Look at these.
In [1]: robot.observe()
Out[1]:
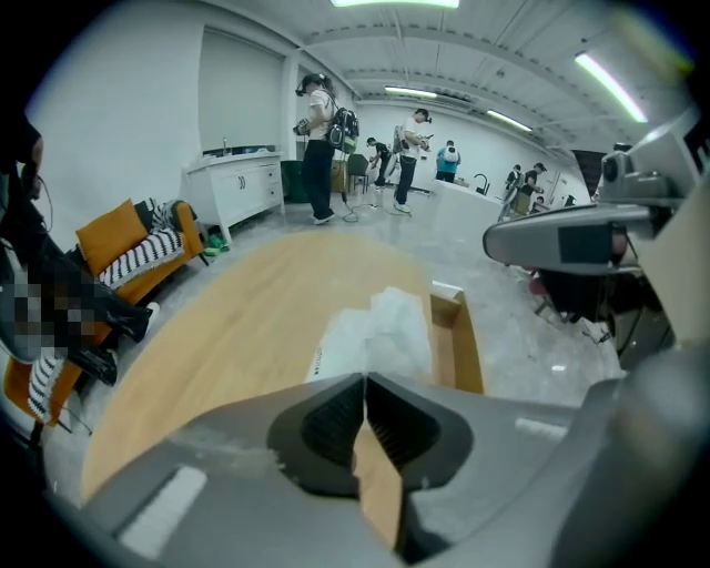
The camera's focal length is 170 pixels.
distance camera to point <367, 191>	3.57 metres.
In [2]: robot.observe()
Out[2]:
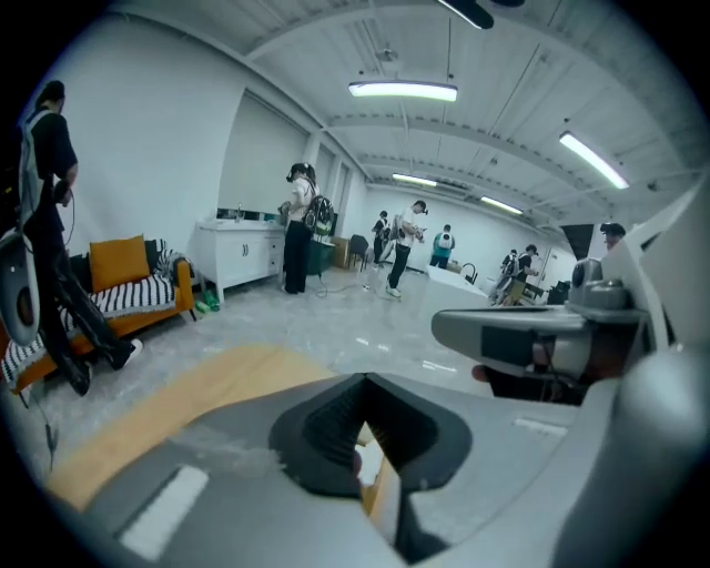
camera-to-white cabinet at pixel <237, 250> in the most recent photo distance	1.50 metres.
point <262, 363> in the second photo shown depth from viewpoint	0.49 metres.
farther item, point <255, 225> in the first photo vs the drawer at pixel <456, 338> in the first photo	Point <255, 225> in the first photo.
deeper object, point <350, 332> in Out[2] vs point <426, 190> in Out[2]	Point <426, 190> in Out[2].
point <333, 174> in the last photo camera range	3.41 metres.
